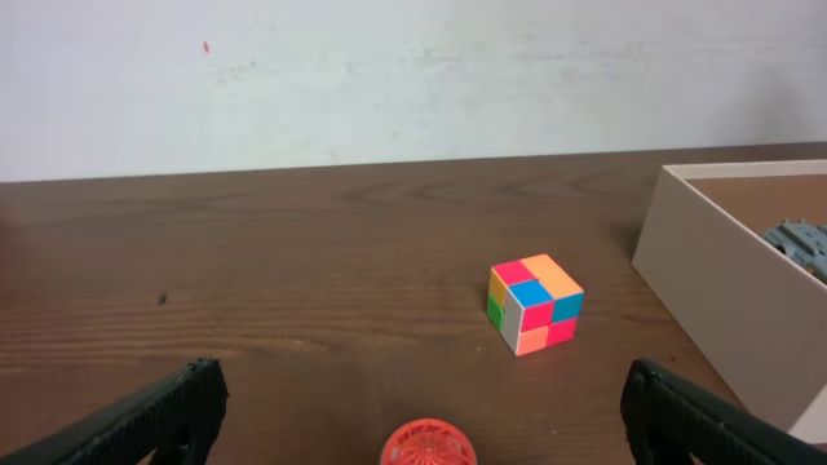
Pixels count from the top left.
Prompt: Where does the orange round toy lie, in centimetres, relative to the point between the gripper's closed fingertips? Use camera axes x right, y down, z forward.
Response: (0.6, 8.2, 13.4)

